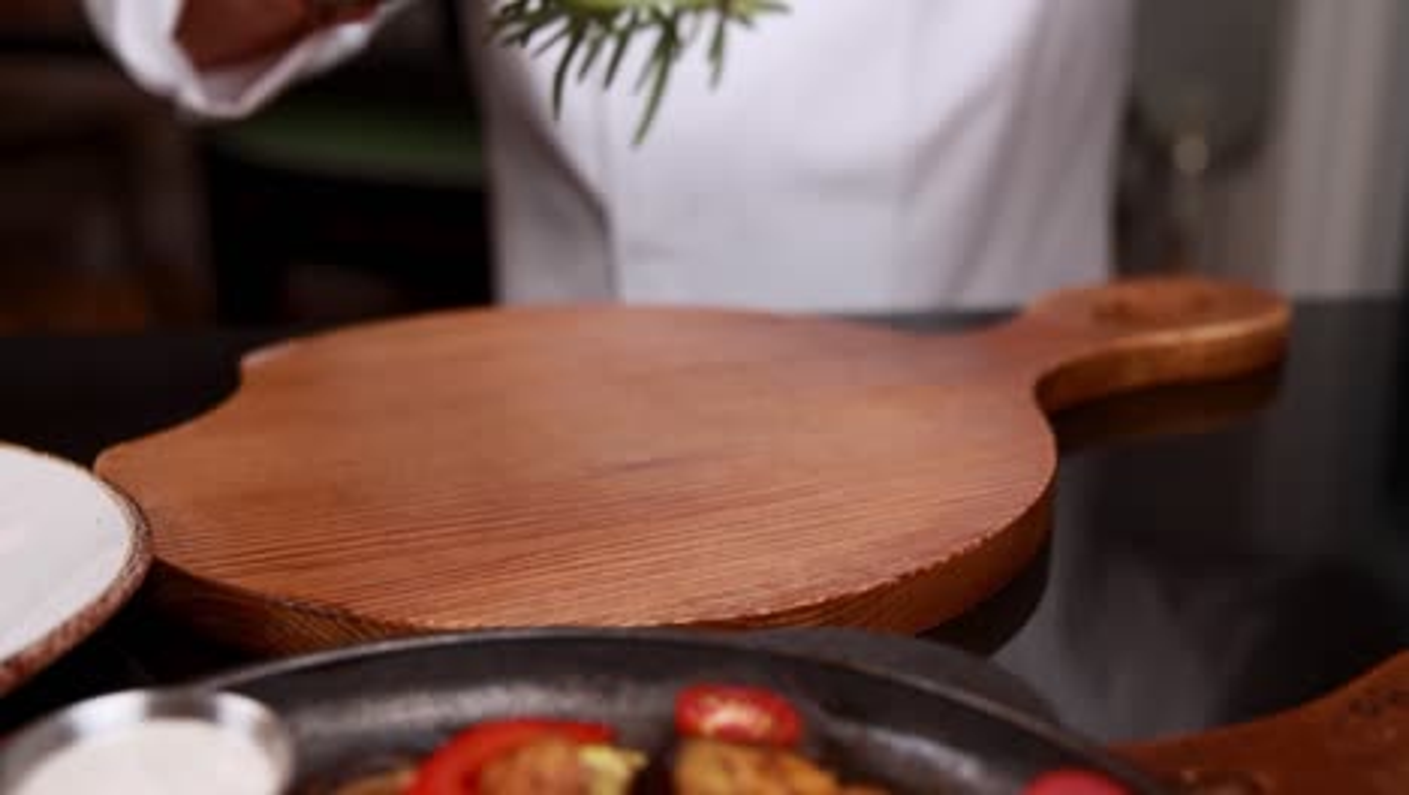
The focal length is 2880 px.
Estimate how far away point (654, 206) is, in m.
1.340
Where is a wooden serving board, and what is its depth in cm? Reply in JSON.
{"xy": [648, 462], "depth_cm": 95.6}
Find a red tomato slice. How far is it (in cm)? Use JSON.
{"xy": [736, 715], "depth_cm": 71.8}
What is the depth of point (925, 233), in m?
1.384
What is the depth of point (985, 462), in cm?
95.8
